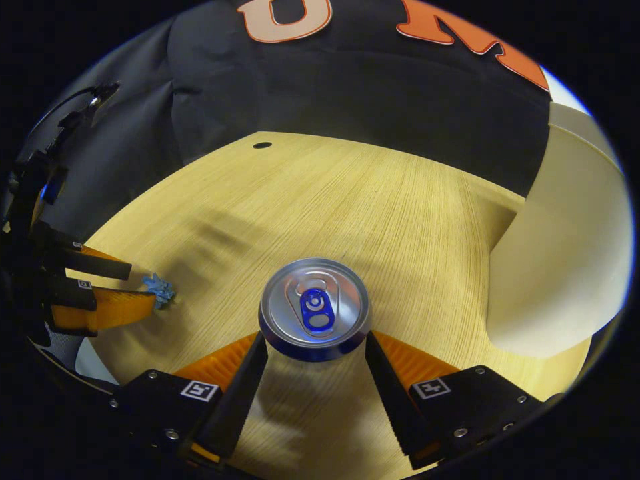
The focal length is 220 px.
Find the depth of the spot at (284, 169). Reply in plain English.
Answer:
The estimated depth of the spot at (284, 169) from the camera is 39.0 centimeters.
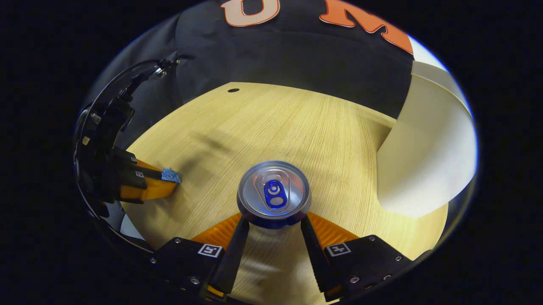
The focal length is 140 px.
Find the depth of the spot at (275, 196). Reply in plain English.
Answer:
The estimated depth of the spot at (275, 196) from the camera is 9.4 centimeters.
